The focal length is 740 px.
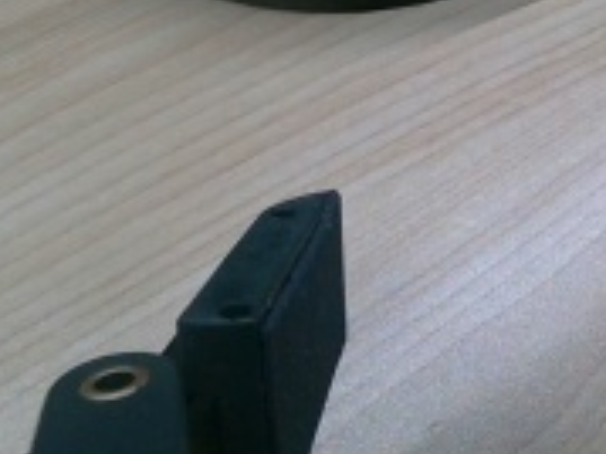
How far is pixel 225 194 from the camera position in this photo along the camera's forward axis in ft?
0.540

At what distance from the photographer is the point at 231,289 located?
77 millimetres

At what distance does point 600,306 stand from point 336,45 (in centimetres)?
9.8

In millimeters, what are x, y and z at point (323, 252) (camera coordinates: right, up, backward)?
(3, -3, -90)

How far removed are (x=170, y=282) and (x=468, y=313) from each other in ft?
0.191

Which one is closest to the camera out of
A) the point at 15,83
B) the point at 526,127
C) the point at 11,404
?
the point at 11,404

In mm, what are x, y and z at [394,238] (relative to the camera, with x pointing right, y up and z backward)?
(19, -2, -151)

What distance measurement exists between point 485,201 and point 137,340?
0.074 metres

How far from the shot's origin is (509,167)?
0.522 ft

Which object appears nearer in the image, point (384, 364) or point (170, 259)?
point (384, 364)

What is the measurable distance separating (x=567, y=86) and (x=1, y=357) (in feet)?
0.439

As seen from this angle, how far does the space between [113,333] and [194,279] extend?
0.057 feet

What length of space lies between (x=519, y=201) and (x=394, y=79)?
0.160 feet

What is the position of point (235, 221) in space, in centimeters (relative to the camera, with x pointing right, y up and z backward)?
(-1.3, 0.1, -16.0)

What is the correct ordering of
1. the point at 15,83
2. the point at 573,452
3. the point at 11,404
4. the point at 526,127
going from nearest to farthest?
the point at 573,452
the point at 11,404
the point at 526,127
the point at 15,83

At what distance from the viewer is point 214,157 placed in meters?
0.172

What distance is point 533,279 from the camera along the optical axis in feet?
0.460

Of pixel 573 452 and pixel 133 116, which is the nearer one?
pixel 573 452

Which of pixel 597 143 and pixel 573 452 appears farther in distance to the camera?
pixel 597 143

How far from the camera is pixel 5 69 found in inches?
7.87

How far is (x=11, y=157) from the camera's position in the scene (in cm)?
18.0

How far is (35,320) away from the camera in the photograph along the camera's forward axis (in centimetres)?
15.1

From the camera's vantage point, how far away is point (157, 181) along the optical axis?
17.0 cm
